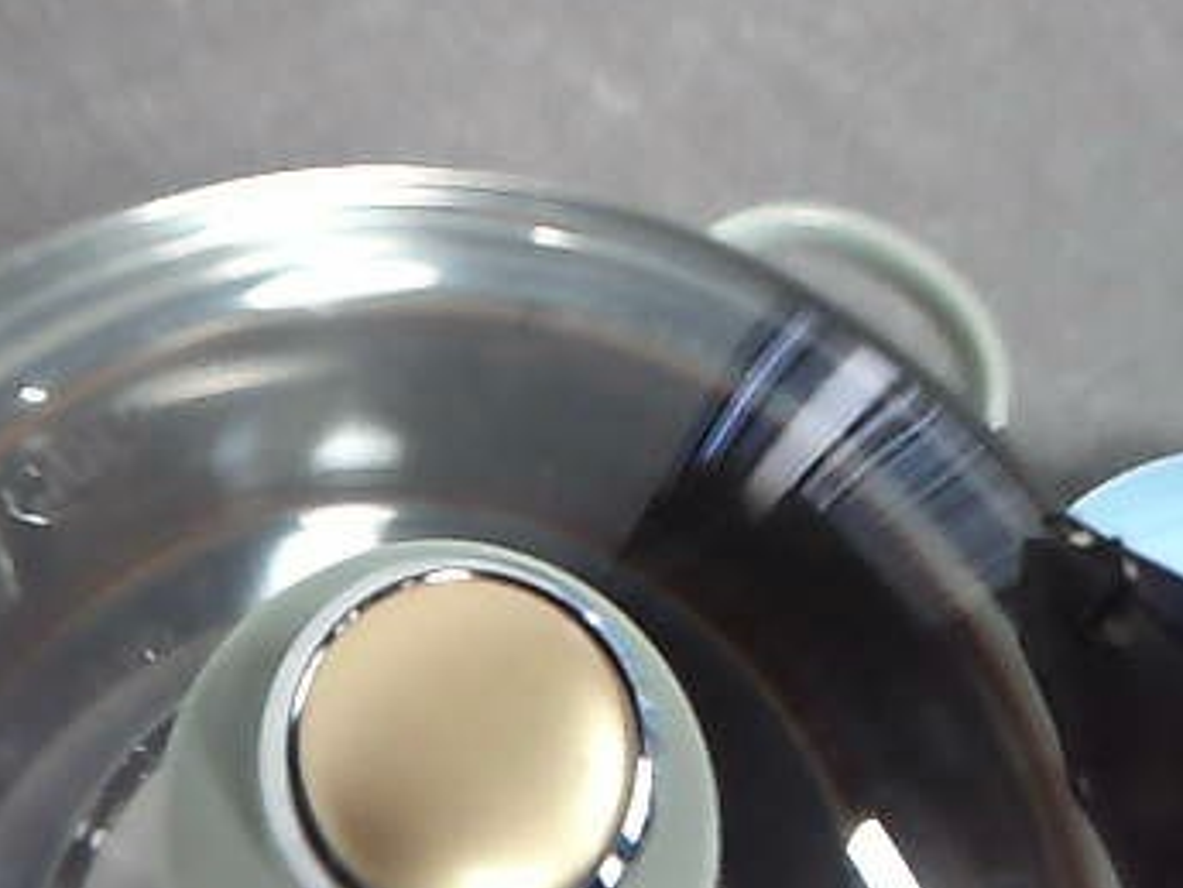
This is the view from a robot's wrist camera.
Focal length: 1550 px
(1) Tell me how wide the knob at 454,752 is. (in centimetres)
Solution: 3.9 centimetres
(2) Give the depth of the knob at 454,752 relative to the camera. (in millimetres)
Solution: 179 millimetres
